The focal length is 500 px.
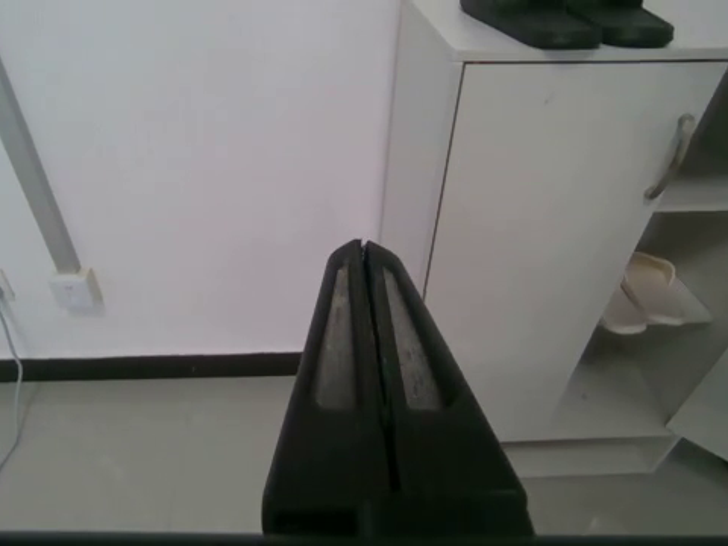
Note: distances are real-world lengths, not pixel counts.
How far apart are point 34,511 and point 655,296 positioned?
1071 millimetres

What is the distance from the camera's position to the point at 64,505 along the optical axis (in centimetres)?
79.6

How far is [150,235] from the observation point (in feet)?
2.602

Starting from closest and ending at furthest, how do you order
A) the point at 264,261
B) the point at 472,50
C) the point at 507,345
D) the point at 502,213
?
the point at 472,50 → the point at 502,213 → the point at 507,345 → the point at 264,261

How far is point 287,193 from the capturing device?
78.0 centimetres

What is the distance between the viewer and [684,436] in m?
0.842

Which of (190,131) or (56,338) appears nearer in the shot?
(190,131)

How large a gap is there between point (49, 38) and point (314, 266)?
505 millimetres

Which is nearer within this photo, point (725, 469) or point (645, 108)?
point (645, 108)

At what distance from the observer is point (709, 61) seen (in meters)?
0.461

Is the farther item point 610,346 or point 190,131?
point 610,346

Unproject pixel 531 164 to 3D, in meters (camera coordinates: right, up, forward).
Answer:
(0.161, 0.105, 0.496)

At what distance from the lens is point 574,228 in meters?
0.554

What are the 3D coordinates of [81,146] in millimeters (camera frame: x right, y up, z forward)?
(-414, 185, 688)

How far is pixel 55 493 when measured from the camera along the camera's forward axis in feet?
2.650

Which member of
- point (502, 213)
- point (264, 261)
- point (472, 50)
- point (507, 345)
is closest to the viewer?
point (472, 50)

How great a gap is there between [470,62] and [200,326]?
70.9 centimetres

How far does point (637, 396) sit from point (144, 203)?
903 mm

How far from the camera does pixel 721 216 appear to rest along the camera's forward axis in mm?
751

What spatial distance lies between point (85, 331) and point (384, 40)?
743 millimetres

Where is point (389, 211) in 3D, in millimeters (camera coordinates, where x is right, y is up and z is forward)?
(34, 91, 741)

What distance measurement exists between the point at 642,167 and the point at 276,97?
45.9 cm

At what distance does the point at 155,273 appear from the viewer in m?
0.842
